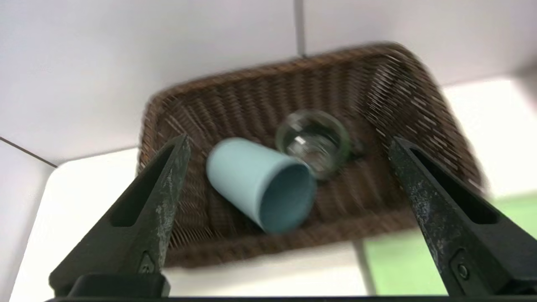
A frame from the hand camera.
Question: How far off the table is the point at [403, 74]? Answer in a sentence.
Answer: It's 94 millimeters up.

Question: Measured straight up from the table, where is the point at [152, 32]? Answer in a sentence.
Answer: Its height is 174 millimeters.

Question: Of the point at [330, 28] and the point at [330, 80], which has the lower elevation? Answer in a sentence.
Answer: The point at [330, 80] is lower.

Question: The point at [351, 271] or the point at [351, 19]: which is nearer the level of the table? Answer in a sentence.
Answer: It's the point at [351, 271].

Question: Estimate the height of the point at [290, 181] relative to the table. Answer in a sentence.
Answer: Its height is 62 millimeters.

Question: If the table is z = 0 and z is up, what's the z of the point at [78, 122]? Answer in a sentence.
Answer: It's 79 millimeters up.

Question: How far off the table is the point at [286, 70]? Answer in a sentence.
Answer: Its height is 106 millimeters.

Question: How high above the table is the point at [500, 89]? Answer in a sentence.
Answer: It's 0 millimeters up.

